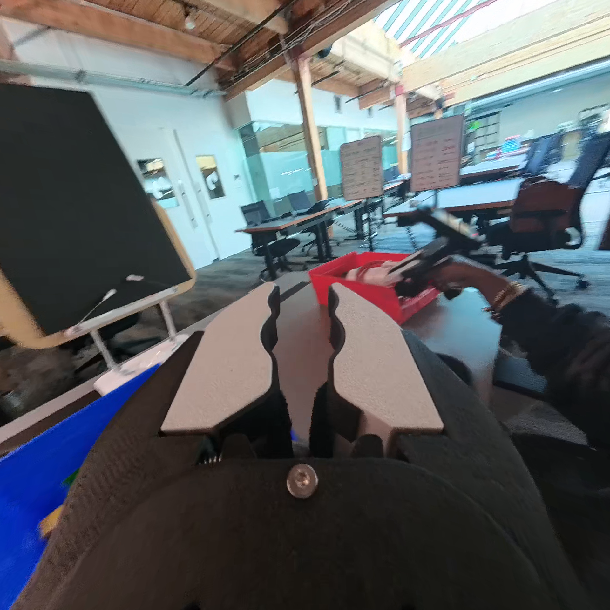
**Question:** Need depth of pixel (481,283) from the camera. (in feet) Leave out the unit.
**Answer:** 1.4

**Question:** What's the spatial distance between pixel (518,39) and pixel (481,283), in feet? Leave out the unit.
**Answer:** 22.0

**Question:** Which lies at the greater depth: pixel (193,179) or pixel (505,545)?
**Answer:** pixel (193,179)

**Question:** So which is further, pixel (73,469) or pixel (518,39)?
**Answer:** pixel (518,39)

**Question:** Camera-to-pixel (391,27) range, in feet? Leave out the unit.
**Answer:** 15.6

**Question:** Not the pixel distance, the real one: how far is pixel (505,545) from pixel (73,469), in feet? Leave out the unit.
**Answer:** 1.6

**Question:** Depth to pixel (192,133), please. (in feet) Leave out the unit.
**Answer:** 15.7

